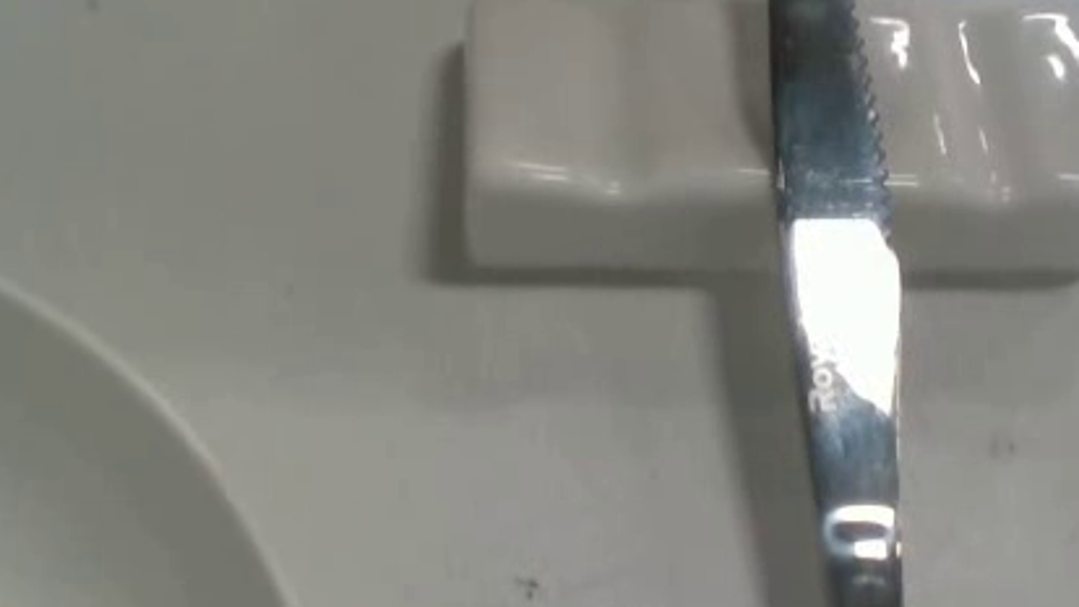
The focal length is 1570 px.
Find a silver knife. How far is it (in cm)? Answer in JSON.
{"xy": [827, 144], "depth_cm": 23.6}
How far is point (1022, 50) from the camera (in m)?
0.257
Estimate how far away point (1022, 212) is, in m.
0.246
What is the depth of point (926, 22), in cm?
25.6
